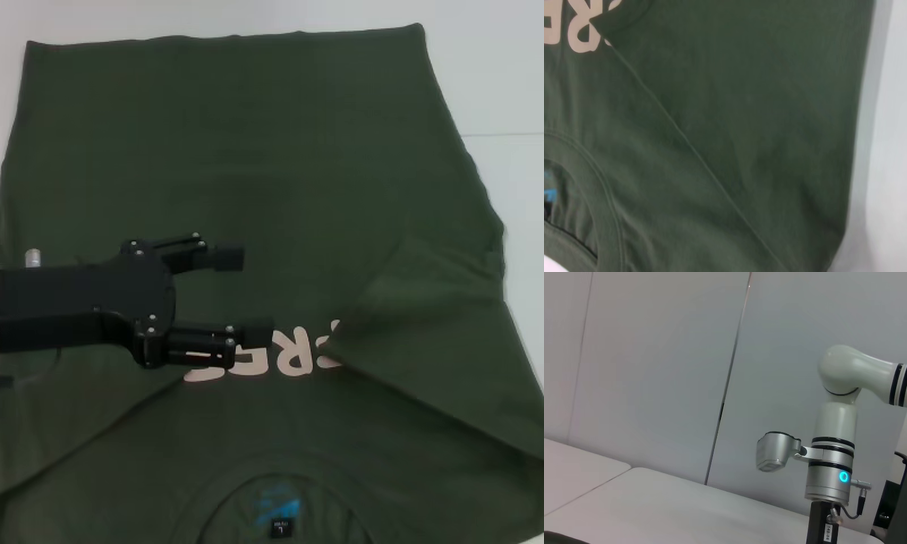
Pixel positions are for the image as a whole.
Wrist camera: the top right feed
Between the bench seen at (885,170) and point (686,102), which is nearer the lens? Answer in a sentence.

Between point (686,102) and the bench seen at (885,170), the one that comes first in depth is the bench seen at (885,170).

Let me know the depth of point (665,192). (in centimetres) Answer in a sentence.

In this image, the depth of point (665,192) is roughly 23.3 centimetres.

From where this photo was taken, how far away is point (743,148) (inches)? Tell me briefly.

The camera sees point (743,148) at a depth of 8.2 inches.

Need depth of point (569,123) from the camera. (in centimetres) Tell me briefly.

Point (569,123) sits 26.8 centimetres from the camera.

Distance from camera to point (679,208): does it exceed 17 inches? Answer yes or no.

No

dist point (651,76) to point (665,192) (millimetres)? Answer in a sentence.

A straight line from point (651,76) to point (665,192) would be 80 millimetres long.

